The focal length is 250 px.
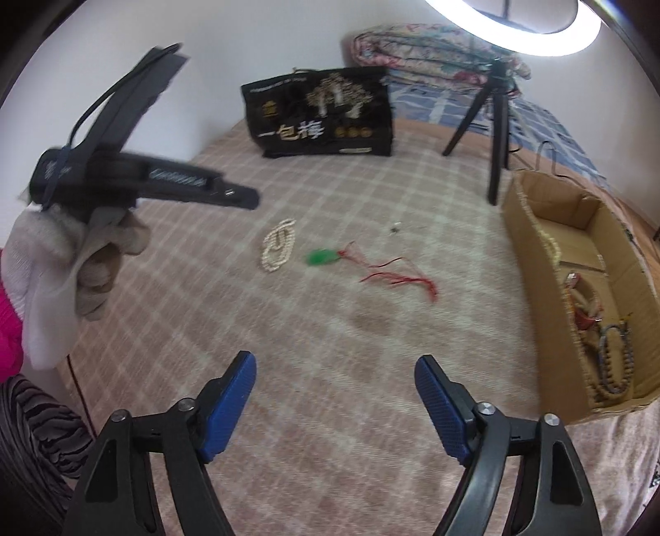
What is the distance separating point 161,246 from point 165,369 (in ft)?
0.618

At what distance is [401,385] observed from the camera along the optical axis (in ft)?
0.544

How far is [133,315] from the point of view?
0.778 ft

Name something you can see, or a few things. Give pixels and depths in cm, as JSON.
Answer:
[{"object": "pearls", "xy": [279, 245], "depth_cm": 25.9}, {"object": "pendant", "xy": [324, 257], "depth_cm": 24.1}, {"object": "cardboard box", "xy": [532, 280], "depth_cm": 17.1}]

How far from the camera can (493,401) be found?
145 mm

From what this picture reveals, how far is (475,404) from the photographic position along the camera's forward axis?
0.072 meters

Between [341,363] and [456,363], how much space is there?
0.087 meters

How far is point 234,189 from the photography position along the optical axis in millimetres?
176

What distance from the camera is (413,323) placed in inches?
7.53

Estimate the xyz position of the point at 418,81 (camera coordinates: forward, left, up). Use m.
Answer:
(0.749, -0.361, 0.852)

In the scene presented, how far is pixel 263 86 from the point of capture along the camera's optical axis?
29.3 centimetres

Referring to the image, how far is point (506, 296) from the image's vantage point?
190 mm

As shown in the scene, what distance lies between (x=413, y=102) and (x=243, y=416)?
0.820m

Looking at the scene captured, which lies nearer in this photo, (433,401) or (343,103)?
(433,401)

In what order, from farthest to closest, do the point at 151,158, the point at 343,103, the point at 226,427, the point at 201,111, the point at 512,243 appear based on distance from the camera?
1. the point at 201,111
2. the point at 343,103
3. the point at 512,243
4. the point at 151,158
5. the point at 226,427

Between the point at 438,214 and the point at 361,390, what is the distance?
0.672 feet

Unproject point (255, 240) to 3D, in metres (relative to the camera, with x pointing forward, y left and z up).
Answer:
(0.271, 0.085, 0.052)

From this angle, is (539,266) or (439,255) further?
(439,255)
